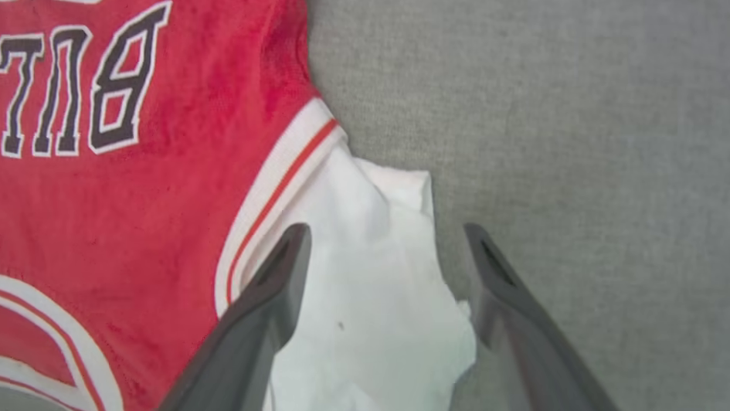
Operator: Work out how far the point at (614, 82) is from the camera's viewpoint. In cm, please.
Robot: 14.7 centimetres
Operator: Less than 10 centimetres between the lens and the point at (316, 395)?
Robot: nope
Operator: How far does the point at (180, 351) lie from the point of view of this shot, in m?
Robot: 0.172 metres
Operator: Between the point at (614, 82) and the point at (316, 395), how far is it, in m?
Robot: 0.182 metres
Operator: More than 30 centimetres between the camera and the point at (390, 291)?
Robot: nope
